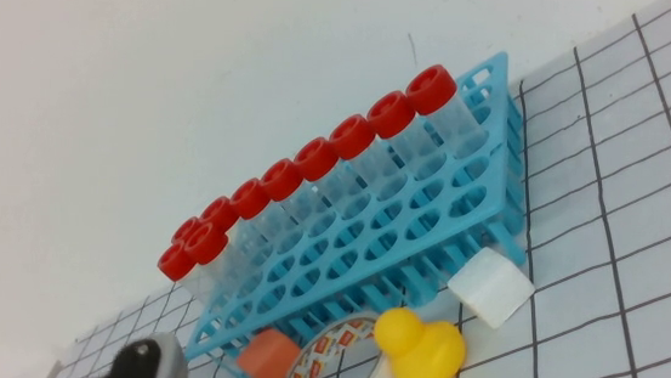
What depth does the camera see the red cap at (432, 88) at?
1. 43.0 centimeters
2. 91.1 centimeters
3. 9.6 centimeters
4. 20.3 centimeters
1
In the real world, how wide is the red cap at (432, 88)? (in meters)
0.028 meters
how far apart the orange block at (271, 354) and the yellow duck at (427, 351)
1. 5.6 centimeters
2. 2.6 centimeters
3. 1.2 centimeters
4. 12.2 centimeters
4
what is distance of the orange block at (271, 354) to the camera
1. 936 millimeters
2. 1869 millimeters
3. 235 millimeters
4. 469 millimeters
4
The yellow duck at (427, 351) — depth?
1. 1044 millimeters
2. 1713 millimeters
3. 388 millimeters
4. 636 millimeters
3
